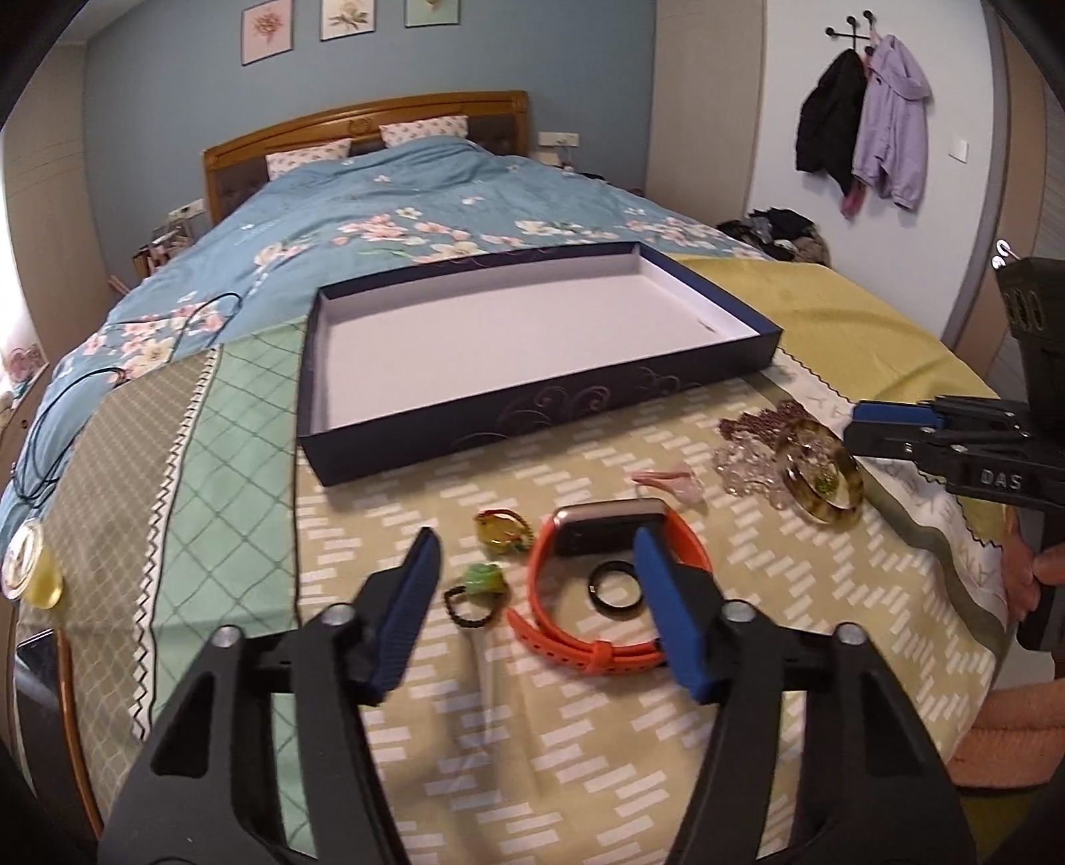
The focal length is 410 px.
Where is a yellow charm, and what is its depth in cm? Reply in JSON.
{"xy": [504, 533], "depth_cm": 15.3}
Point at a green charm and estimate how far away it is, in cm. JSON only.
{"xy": [482, 577], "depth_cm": 13.7}
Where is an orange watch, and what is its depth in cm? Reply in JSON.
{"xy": [597, 527], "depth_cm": 14.1}
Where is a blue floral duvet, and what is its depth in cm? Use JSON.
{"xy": [271, 250], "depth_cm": 67.2}
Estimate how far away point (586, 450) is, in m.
0.198
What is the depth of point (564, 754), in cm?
9.7
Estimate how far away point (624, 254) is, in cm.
36.5
